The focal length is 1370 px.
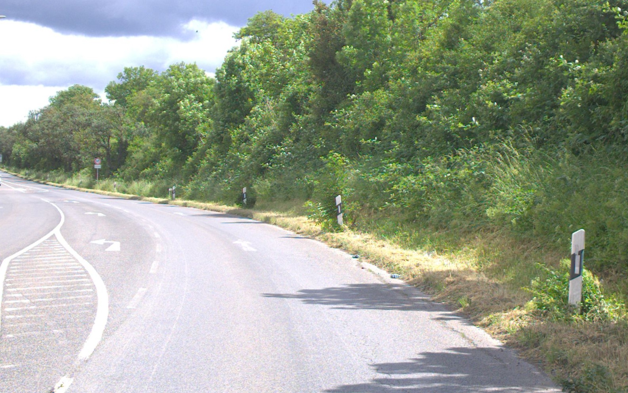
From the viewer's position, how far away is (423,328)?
14172 millimetres

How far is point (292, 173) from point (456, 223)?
31928mm

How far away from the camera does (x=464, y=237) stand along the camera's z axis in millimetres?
25227

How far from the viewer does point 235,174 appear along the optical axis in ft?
245

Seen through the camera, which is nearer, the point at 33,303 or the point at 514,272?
the point at 33,303

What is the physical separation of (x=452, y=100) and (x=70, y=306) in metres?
20.5

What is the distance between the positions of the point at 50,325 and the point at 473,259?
9702 millimetres

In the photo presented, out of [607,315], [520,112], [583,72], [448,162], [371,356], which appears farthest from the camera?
[448,162]

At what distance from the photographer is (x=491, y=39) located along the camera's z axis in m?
34.2

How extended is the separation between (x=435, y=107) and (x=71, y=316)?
23.9 metres

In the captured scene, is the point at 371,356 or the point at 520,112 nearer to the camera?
the point at 371,356

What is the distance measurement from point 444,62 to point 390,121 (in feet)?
10.4

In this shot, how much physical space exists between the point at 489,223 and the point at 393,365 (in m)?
13.1

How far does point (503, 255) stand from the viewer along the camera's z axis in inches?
825

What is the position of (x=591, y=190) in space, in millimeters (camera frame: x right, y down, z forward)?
(3844, -82, 18963)

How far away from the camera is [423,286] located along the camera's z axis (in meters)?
19.4

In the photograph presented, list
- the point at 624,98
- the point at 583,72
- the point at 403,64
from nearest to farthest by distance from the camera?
the point at 624,98 < the point at 583,72 < the point at 403,64

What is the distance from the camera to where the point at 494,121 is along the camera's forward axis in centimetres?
2828

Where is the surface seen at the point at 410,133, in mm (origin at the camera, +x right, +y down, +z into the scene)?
(2675, -1737, 37996)

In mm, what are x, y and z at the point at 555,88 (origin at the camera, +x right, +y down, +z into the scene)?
(4633, -2052, 26183)

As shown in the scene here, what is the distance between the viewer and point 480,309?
15389 mm

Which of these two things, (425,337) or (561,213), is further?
(561,213)

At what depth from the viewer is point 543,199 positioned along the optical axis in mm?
20312
